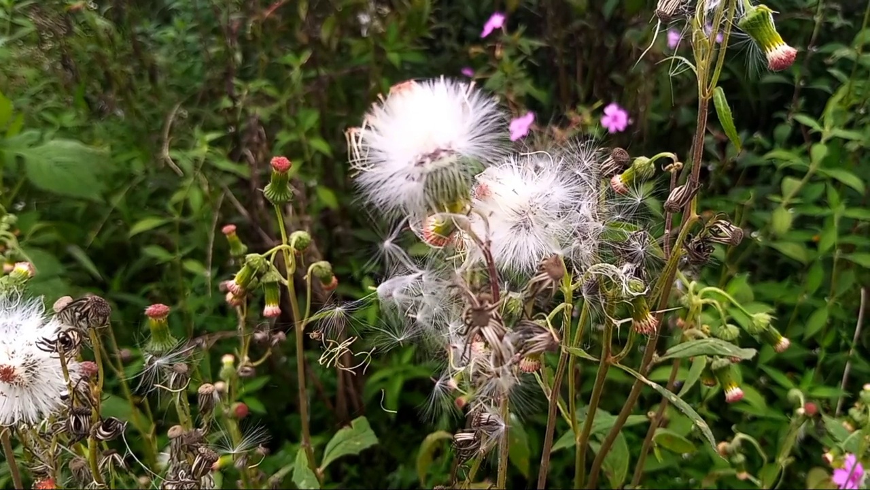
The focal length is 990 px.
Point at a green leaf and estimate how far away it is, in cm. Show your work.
Location: (676, 405)
Opposite edges: (615, 363), (718, 452)
Apparent size = √((718 - 615)² + (452 - 363)²) = 136 px
Actual size ≈ 3.1 cm
Distance from the camera = focal length · actual size / apparent size = 990 · 3.1 / 136 = 22.6 cm
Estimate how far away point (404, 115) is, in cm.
19.6
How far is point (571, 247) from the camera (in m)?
0.225
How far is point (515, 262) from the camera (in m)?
0.224
